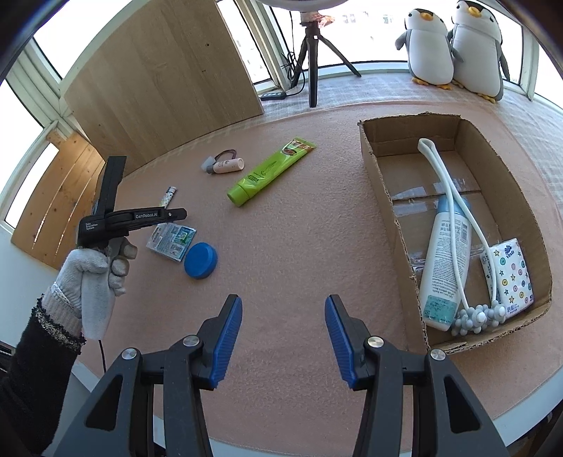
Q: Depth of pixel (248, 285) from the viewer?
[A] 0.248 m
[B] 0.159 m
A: [A] 0.248 m
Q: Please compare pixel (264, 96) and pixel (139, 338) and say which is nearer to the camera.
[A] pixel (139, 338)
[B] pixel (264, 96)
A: [A] pixel (139, 338)
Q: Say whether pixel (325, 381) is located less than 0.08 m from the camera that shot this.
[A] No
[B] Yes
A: [A] No
